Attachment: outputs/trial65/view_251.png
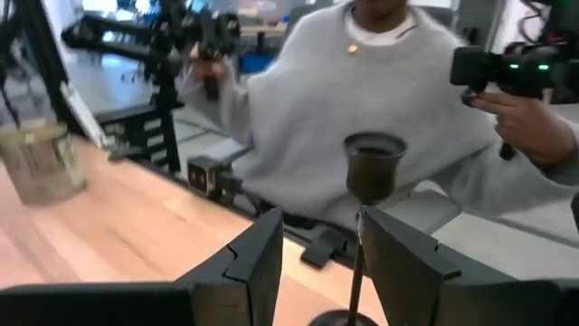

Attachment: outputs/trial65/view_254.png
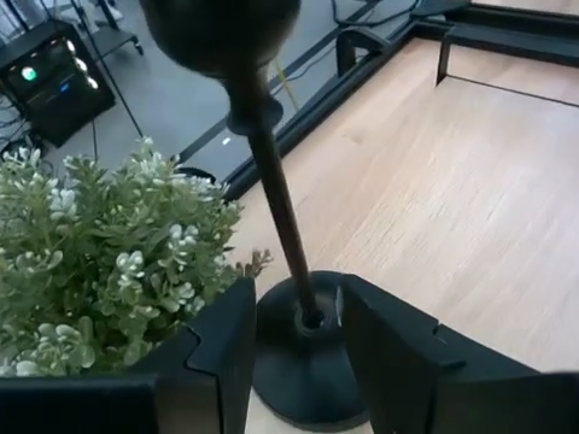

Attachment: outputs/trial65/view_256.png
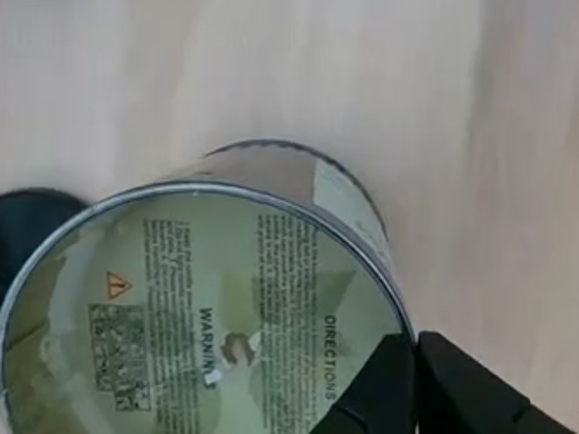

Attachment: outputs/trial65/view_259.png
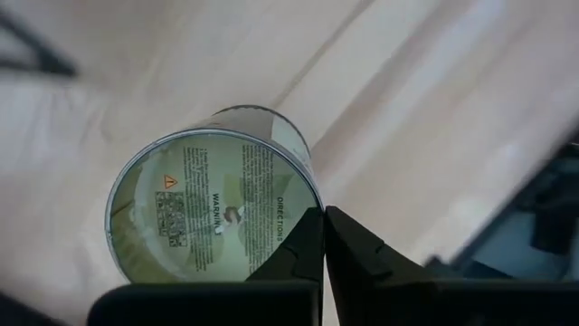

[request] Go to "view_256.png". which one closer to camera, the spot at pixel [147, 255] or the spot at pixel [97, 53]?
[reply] The spot at pixel [147, 255].
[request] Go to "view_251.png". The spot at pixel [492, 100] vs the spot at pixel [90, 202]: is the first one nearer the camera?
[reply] Yes.
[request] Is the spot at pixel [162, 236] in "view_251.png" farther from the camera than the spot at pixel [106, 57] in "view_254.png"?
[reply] No.
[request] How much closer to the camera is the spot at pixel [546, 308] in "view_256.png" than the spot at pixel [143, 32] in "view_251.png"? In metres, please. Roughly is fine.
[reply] 0.33 meters.
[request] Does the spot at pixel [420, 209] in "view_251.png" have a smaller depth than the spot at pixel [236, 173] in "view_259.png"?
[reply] No.
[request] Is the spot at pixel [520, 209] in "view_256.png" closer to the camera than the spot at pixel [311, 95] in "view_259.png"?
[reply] No.
